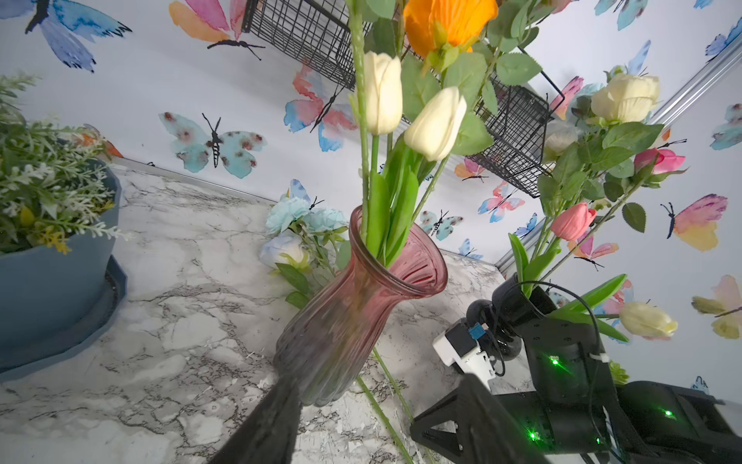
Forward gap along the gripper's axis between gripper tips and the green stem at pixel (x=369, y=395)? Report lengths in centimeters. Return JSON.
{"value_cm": 15.8}
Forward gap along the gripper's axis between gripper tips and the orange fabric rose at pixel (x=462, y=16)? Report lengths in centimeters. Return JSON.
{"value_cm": 17.8}
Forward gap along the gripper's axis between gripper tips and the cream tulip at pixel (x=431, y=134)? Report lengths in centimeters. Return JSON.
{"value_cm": 11.7}
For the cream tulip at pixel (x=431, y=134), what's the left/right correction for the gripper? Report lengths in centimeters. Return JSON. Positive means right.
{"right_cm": 3.7}
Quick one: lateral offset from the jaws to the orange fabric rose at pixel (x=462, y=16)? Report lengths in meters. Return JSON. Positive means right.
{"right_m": 0.065}
